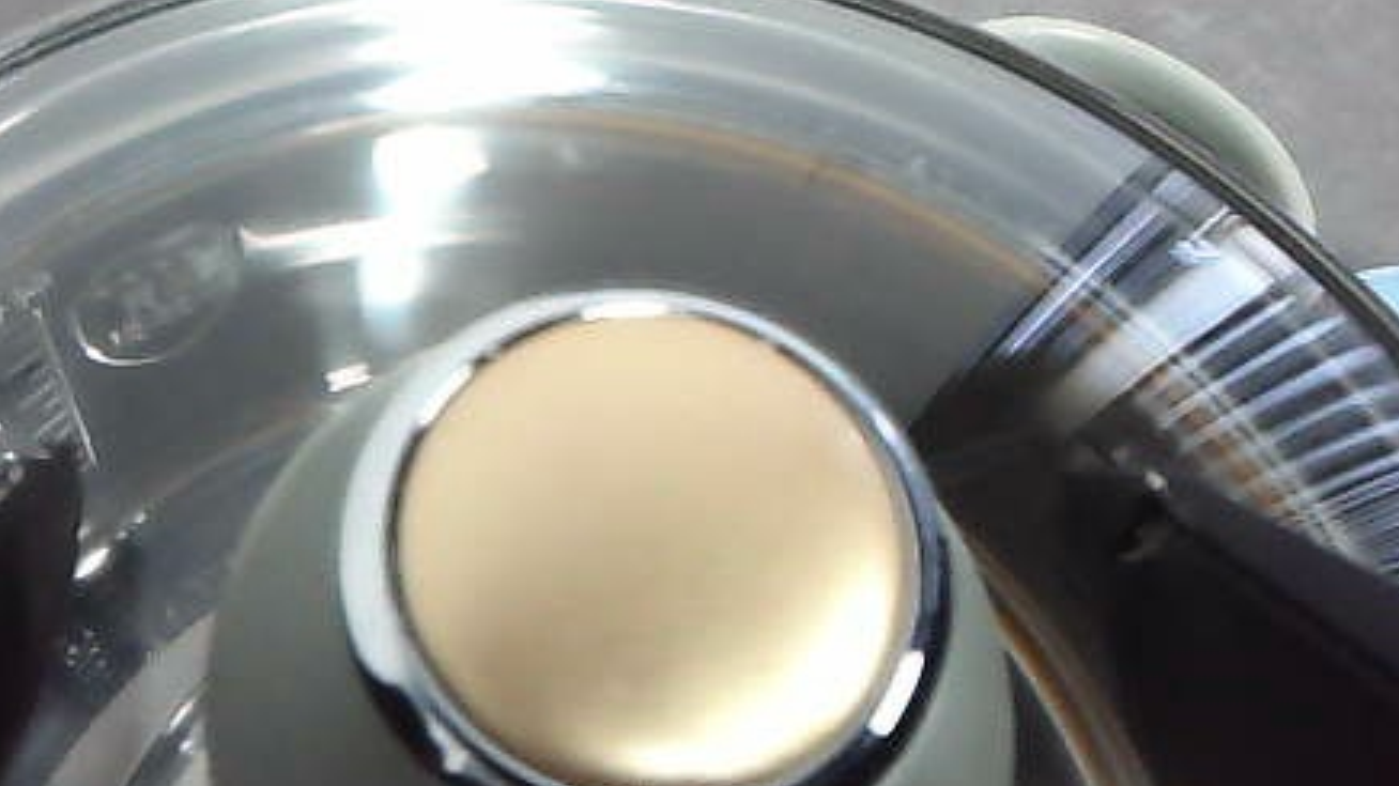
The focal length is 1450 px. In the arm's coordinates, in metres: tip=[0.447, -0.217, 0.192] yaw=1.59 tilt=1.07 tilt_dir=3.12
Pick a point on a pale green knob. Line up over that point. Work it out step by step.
Pale green knob: at (633, 656)
Where the gripper would land: (574, 485)
Error right in the image ≈ 0.004 m
Error up in the image ≈ -0.023 m
Image right, in the arm's axes = (cos(yaw), sin(yaw)) = (cos(1.59), sin(1.59)) = (-0.019, 1.000)
Image up, in the arm's axes = (-sin(yaw), cos(yaw)) = (-1.000, -0.019)
Move = error right × image right + error up × image up = 0.004 × (-0.019, 1.000) + (-0.023) × (-1.000, -0.019) = (0.023, 0.004) m
Goal = tip + move = (0.447, -0.217) + (0.023, 0.004) = (0.470, -0.213) m
Distance to move = √(0.023² + 0.004²) = 0.023 m
Already lined up (within 0.02 m)? 0.023 ≥ 0.02, so no
